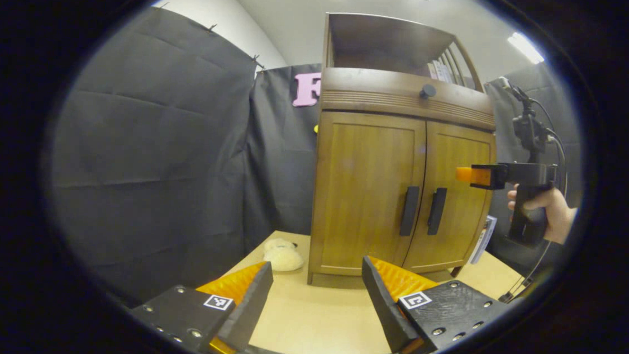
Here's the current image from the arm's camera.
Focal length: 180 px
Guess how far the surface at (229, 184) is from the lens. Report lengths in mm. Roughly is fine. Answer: Roughly 1246mm.
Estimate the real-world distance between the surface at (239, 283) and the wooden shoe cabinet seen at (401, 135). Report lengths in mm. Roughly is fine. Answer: Roughly 552mm.
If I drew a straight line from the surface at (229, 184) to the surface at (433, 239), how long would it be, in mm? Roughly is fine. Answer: Roughly 1310mm.
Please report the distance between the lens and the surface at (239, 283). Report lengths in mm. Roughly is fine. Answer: Roughly 93mm.
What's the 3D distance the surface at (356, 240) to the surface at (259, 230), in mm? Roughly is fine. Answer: Roughly 1061mm.
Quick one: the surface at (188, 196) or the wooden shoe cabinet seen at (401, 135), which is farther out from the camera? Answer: The surface at (188, 196).
